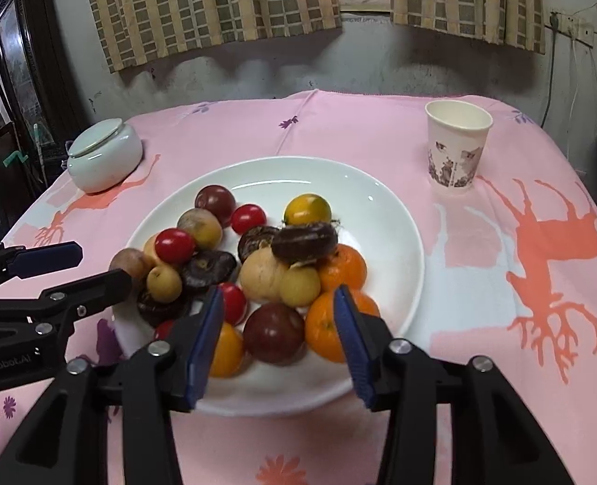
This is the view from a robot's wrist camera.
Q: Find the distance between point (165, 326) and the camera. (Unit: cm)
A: 17.7 centimeters
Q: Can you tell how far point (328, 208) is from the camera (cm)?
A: 23.9 centimeters
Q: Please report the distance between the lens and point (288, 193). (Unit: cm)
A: 29.1 centimeters
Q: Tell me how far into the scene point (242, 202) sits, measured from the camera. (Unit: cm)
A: 29.5 centimeters
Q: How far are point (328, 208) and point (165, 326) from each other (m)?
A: 0.157 meters
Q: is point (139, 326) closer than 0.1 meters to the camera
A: no
